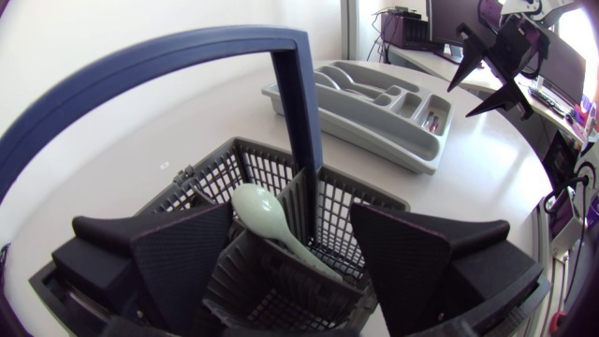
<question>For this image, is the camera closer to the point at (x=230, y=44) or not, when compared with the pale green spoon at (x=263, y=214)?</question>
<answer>yes</answer>
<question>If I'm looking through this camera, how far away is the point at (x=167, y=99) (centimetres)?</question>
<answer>55.6 centimetres</answer>
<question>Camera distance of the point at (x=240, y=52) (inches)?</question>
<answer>2.5 inches</answer>
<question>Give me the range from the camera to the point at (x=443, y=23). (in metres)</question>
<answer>0.714 metres</answer>
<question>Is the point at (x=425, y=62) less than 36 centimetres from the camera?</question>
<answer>no</answer>
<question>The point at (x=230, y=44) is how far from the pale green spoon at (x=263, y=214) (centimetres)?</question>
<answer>8.4 centimetres</answer>
